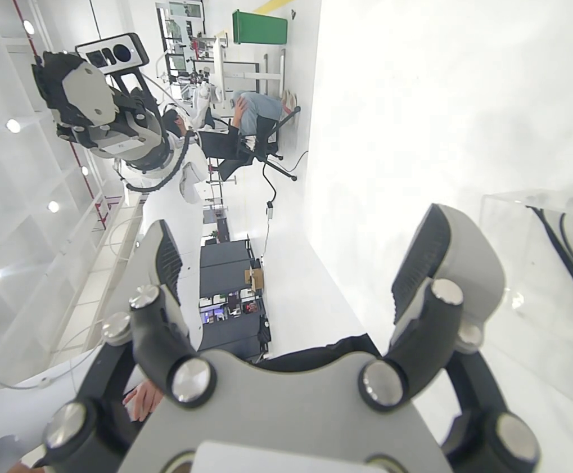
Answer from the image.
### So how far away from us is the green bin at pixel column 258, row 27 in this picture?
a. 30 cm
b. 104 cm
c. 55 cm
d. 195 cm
d.

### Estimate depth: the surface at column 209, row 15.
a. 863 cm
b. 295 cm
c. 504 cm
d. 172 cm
c.

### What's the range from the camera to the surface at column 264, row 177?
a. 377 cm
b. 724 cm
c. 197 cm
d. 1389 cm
a.

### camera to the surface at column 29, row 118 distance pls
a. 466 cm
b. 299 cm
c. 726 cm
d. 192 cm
a.

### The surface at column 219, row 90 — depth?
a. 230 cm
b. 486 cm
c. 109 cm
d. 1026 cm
a.

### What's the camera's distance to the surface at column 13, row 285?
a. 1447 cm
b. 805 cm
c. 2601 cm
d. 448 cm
d.

